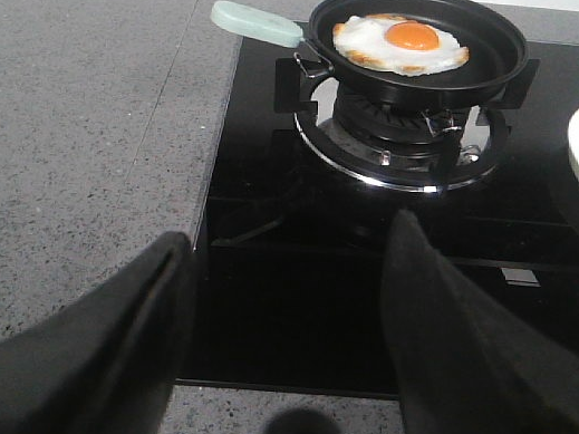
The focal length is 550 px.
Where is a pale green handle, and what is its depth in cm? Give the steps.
Pixel: (239, 19)
Edges: (211, 11), (302, 37)
Apparent size = √((302 − 211)² + (37 − 11)²) = 95 px
Real size ≈ 6.2 cm
Depth = focal length × real size / apparent size = 550 × 6.2 / 95 = 35.9 cm
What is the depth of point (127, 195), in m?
0.383
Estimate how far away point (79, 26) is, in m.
0.553
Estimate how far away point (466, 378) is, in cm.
8.4
